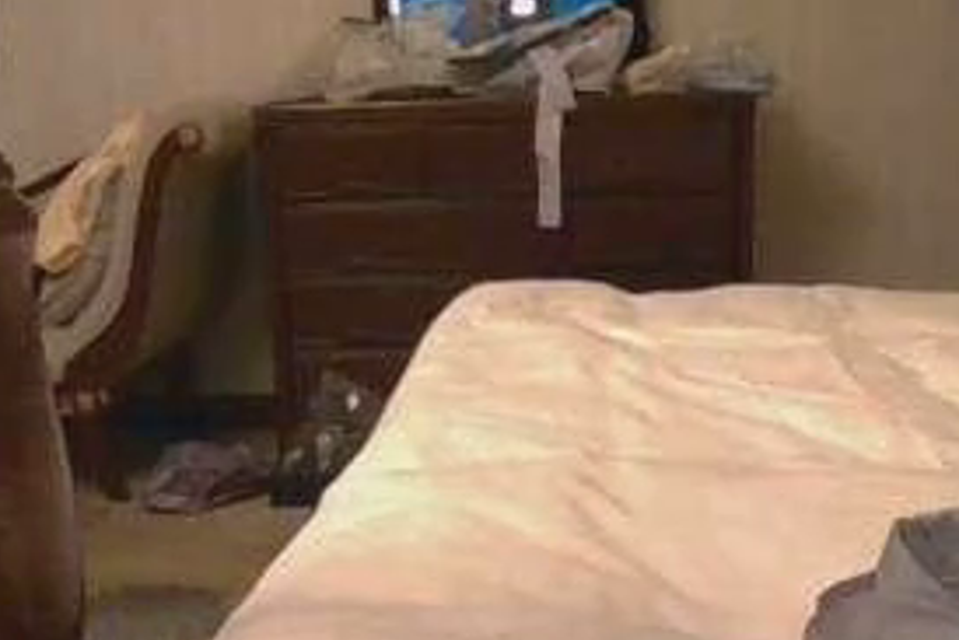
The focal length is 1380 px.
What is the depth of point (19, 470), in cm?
79.9
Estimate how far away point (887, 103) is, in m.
3.673
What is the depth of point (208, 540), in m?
2.927
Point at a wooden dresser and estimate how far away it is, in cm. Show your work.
Pixel: (397, 201)
Edge pixels: (270, 264), (749, 252)
Apparent span = sqrt((749 - 270)**2 + (264 - 252)**2) = 479 px
True span ~ 115.7 cm
Distance = focal length * true span / apparent span = 1380 * 115.7 / 479 = 333.3 cm
